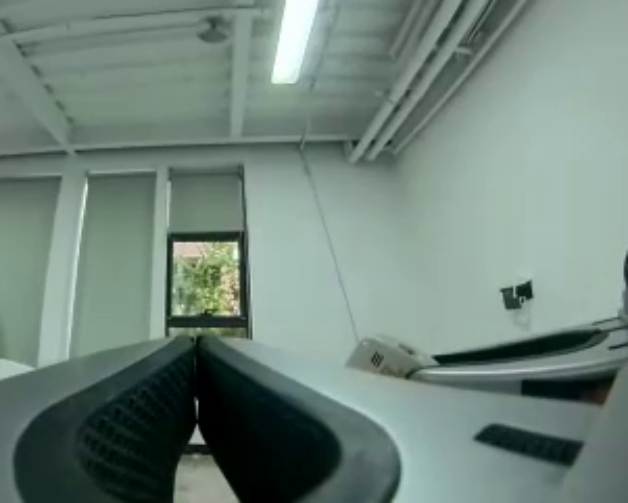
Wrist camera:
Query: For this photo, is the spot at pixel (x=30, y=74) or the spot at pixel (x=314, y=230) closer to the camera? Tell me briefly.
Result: It looks like the spot at pixel (x=30, y=74) is nearer.
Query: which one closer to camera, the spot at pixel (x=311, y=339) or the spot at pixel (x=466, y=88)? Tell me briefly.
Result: I'd say the spot at pixel (x=466, y=88).
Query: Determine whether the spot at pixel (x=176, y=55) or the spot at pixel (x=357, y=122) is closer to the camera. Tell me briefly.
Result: The spot at pixel (x=176, y=55) sits closer.
